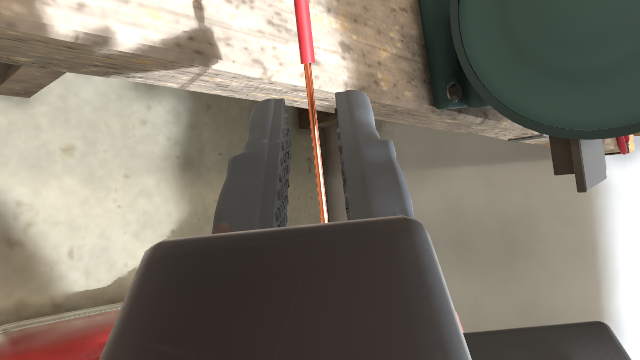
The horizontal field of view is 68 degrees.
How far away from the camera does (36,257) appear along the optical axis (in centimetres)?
99.3

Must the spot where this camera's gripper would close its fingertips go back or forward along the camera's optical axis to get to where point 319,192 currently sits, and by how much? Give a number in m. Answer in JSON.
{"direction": "forward", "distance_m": 0.020}

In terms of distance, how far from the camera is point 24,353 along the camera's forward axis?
779 mm

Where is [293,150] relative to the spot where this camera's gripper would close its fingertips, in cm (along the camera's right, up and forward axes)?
(-8.5, 7.5, 139.0)

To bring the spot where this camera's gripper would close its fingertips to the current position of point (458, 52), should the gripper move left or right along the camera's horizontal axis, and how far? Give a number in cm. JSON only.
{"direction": "right", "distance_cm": 8.8}

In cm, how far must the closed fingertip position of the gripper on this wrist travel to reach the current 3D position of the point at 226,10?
12.5

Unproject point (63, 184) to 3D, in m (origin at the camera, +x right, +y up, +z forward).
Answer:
(-0.567, -0.010, 1.043)

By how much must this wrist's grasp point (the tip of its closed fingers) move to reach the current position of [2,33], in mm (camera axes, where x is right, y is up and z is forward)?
(-125, 36, 22)

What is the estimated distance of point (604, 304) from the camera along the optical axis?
3.506ft

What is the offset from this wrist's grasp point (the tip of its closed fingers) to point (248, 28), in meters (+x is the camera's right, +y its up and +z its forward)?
(-0.038, 0.064, 0.101)

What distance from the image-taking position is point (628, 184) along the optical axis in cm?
103.7

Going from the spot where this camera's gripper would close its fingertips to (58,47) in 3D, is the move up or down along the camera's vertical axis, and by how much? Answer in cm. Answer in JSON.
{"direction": "up", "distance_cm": 3.6}

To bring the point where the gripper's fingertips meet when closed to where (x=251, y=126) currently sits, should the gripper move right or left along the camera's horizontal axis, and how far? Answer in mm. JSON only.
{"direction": "left", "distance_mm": 19}

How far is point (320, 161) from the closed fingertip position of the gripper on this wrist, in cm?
2.3

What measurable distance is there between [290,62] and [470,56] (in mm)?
110

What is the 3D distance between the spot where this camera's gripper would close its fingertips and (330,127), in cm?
149.2

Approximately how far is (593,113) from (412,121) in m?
0.22

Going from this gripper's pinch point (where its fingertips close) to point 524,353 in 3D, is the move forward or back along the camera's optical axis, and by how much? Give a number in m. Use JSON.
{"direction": "back", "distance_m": 0.107}

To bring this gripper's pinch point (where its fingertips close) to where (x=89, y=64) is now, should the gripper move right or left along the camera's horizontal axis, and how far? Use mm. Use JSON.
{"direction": "left", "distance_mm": 111}

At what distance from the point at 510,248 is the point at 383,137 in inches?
19.98
